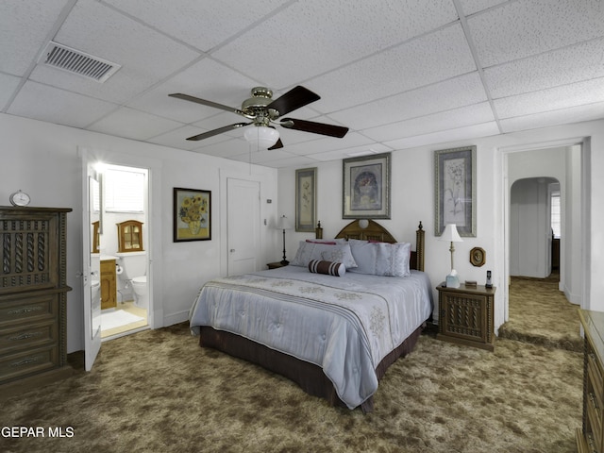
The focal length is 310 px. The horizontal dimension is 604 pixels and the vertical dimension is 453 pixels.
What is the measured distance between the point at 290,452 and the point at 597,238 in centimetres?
365

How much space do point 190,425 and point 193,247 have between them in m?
2.76

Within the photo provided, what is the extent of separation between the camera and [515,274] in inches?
285

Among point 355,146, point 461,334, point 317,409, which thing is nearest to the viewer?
point 317,409

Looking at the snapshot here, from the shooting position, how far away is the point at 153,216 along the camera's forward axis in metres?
4.12

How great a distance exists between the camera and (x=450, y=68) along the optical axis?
217 centimetres

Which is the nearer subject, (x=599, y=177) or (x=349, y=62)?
(x=349, y=62)

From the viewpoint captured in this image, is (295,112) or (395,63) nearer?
(395,63)

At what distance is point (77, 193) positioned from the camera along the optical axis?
349cm

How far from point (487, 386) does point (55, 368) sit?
3869 millimetres

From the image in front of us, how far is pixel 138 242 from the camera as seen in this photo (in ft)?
18.3

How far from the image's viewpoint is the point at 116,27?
67.1 inches

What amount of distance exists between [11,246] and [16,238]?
0.26ft

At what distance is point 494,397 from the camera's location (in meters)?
2.54

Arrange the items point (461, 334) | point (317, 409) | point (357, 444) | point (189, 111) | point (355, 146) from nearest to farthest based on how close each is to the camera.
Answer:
point (357, 444), point (317, 409), point (189, 111), point (461, 334), point (355, 146)

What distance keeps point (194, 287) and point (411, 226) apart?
3.29 meters

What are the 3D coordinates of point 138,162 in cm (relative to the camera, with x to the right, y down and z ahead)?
(-202, -79, 388)

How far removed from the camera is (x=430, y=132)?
3711 millimetres

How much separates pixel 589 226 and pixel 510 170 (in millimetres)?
3496

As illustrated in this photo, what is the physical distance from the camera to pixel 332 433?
2135 millimetres

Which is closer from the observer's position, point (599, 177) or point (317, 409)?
point (317, 409)

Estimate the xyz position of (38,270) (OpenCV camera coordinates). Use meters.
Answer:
(-2.41, 0.40, 2.87)

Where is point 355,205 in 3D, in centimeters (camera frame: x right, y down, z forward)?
(86, -34, 505)
